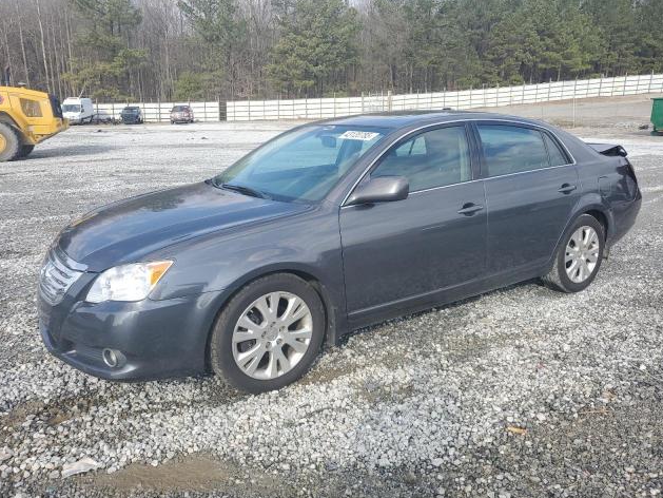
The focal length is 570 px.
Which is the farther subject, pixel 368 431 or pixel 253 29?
pixel 253 29

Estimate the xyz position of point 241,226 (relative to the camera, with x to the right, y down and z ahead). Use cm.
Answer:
(-52, -13, 331)

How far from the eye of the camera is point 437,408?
321 centimetres

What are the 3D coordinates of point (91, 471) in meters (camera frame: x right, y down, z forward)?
(-1.12, 1.04, 2.67)

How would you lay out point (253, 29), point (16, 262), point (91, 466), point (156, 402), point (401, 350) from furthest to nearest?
1. point (253, 29)
2. point (16, 262)
3. point (401, 350)
4. point (156, 402)
5. point (91, 466)

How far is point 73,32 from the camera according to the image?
73400mm

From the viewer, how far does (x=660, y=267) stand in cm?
574

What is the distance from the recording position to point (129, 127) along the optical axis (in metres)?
38.9

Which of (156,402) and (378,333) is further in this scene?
(378,333)

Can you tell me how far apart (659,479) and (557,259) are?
7.99 ft

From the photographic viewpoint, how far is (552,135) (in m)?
4.89

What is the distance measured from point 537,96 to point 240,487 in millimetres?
59719

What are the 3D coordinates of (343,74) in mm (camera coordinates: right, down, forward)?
(1432, -21501, 70670)

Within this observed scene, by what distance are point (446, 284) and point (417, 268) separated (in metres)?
0.34

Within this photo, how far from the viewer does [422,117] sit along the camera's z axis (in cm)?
428

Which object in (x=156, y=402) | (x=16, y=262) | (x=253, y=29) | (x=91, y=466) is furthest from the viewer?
(x=253, y=29)

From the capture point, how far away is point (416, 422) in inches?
121

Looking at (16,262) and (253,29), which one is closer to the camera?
(16,262)

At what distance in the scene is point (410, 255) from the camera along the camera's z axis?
149 inches

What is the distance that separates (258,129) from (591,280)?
103ft

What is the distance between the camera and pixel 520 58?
72.7 meters

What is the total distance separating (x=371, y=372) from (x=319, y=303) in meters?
0.58

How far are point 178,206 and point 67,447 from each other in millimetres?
1638
